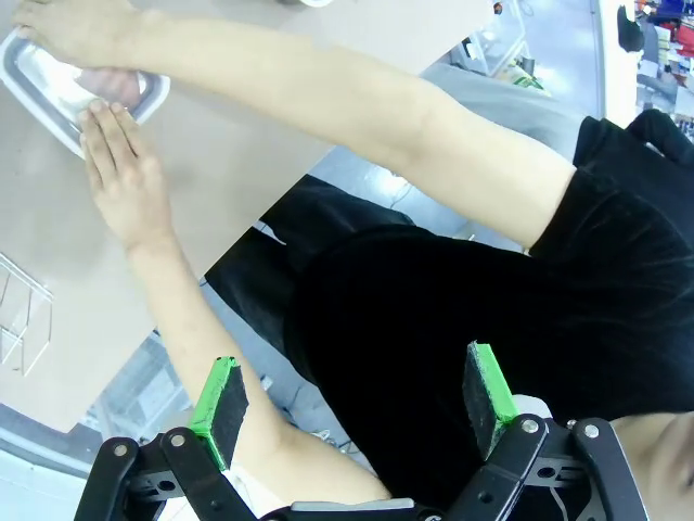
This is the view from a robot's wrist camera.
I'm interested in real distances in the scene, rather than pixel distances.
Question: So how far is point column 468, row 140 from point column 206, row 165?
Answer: 13.7 inches

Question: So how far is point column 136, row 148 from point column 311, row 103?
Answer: 7.5 inches

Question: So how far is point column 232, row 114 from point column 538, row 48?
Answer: 92.3 inches

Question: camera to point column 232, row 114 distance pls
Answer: 19.3 inches

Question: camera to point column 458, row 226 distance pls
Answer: 97.7 inches

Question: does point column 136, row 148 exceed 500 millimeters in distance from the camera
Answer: no

